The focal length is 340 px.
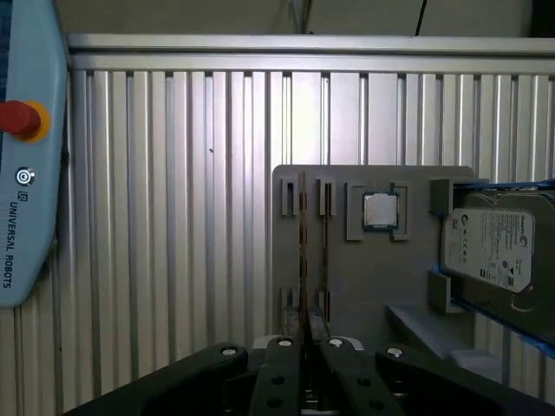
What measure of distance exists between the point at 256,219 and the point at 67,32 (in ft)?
0.93

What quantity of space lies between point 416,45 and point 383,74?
0.04 metres

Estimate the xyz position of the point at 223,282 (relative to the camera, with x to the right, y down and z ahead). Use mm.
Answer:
(-56, 73, 352)

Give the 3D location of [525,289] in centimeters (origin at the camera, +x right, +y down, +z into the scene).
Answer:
(17.2, 5.5, 23.6)

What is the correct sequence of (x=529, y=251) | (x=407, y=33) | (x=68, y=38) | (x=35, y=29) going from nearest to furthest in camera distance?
1. (x=529, y=251)
2. (x=35, y=29)
3. (x=68, y=38)
4. (x=407, y=33)

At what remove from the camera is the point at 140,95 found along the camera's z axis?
13.50 inches

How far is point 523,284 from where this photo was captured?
238 millimetres

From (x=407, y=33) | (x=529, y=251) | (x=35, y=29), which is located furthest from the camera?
(x=407, y=33)

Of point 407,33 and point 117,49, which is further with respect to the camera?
point 407,33

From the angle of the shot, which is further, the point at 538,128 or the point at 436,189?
the point at 538,128

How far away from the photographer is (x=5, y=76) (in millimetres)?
300

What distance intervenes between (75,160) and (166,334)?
0.20 metres

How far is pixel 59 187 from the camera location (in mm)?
343

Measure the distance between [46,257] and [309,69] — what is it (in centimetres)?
32.8

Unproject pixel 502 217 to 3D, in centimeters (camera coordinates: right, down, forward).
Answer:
(17.0, 0.4, 25.7)

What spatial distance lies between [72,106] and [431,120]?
0.36 metres

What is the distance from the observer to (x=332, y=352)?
110 mm

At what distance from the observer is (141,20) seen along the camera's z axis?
1.203 ft

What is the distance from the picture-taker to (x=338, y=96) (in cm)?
34.7

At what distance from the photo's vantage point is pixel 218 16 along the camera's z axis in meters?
0.37

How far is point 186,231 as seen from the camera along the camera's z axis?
1.145 feet

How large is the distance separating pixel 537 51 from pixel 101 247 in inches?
19.25
